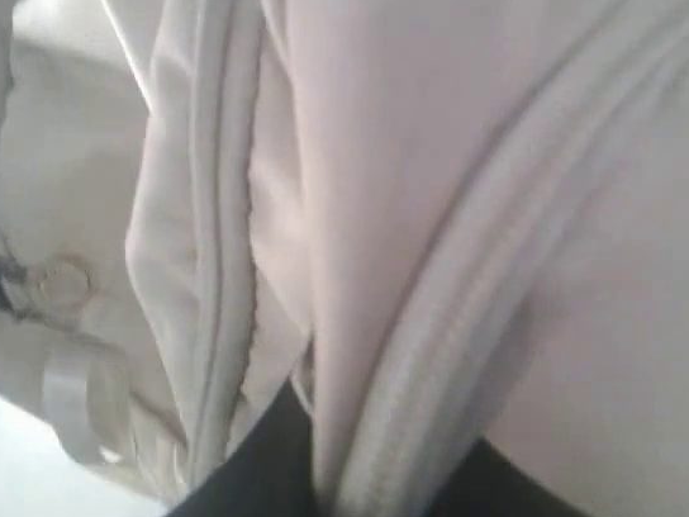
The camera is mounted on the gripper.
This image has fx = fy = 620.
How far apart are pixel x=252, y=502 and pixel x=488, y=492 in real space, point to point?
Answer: about 27 mm
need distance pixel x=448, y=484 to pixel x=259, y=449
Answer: about 26 mm
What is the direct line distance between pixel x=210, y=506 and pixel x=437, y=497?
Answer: about 26 mm
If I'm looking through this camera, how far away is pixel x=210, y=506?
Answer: about 72 mm
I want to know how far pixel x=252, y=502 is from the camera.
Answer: about 72 mm
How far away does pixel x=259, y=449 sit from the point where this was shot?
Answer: about 85 mm
